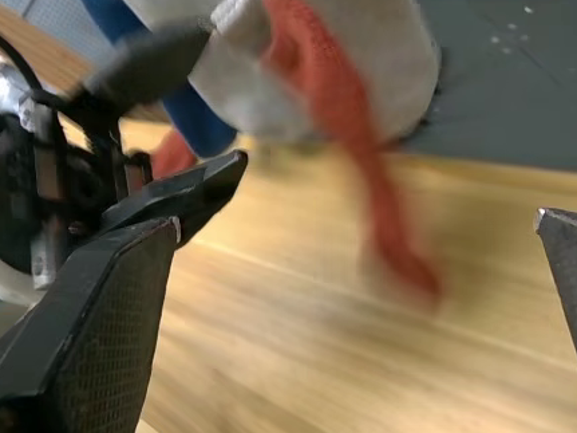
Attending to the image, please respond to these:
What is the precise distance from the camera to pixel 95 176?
20.9 cm

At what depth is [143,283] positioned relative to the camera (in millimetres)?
88

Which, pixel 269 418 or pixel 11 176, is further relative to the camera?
pixel 269 418

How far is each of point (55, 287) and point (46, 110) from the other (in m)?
0.14

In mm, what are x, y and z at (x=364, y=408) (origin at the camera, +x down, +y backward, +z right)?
(115, -322, 46)

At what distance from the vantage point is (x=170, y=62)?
209 mm

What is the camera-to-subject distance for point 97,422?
70mm

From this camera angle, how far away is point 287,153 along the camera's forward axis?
0.43 meters

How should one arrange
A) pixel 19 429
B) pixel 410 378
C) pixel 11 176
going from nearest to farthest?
1. pixel 19 429
2. pixel 11 176
3. pixel 410 378

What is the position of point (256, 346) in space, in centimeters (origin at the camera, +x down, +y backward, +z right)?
(9.2, -38.3, -2.2)

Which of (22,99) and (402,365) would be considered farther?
(402,365)

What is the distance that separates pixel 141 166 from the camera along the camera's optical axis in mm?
232

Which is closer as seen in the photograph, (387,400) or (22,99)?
(22,99)

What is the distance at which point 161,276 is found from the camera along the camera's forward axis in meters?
0.10

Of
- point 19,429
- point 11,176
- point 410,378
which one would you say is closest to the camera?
point 19,429

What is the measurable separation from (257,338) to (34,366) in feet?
1.08

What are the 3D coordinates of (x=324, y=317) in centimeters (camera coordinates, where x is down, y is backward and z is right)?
(6.7, -35.8, 2.5)

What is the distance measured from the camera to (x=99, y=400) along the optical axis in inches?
2.77

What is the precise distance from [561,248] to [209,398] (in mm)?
341

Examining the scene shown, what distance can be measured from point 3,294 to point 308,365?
21.2 centimetres

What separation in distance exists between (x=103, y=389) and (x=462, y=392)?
0.26m

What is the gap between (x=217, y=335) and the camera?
0.41 m

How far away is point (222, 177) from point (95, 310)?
13.3 centimetres
